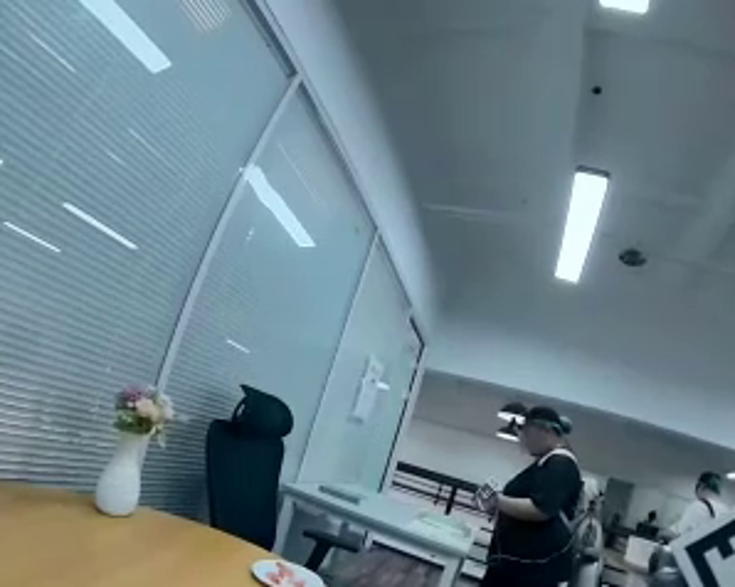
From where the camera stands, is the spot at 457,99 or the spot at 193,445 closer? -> The spot at 193,445.
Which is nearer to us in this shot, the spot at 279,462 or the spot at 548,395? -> The spot at 279,462.
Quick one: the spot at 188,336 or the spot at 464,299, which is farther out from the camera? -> The spot at 464,299.
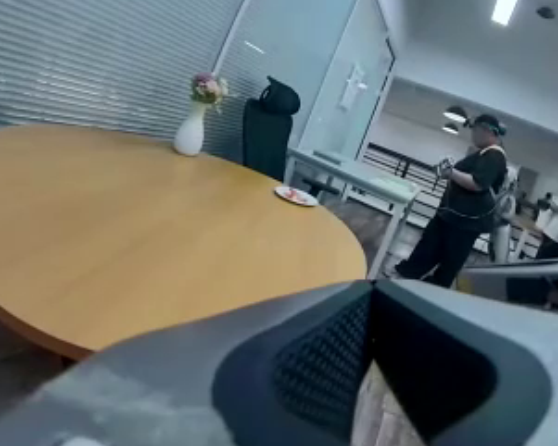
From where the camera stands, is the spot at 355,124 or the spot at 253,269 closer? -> The spot at 253,269.
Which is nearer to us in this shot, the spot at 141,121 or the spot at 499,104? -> The spot at 141,121.
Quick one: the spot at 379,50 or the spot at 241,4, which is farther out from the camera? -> The spot at 379,50.
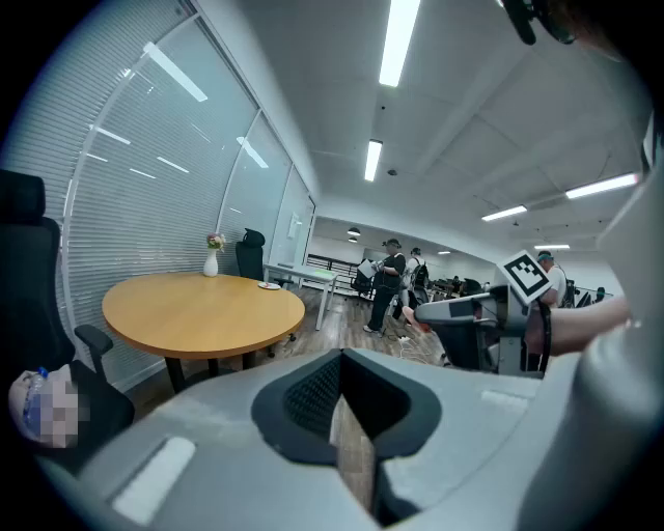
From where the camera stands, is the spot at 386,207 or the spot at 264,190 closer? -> The spot at 264,190.
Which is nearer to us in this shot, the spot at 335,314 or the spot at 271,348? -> The spot at 271,348.
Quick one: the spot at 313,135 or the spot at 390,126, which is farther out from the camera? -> The spot at 313,135.
